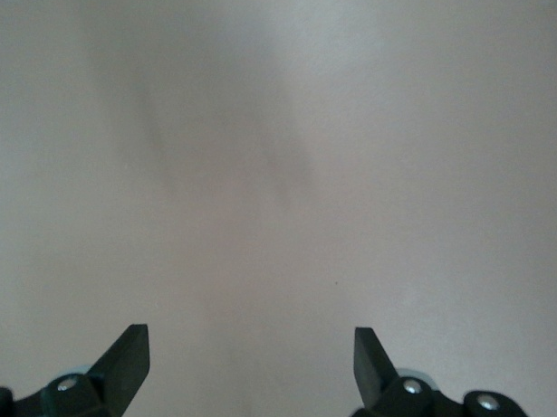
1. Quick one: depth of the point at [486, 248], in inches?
approx. 11.1 inches
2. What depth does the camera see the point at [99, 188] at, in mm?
approx. 328 millimetres
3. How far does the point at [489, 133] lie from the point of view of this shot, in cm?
approx. 27.5 centimetres
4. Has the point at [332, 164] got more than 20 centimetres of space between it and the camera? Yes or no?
yes
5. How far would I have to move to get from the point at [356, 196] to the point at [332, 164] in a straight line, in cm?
approx. 3.4 centimetres
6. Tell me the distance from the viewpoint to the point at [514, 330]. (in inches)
approx. 11.2 inches
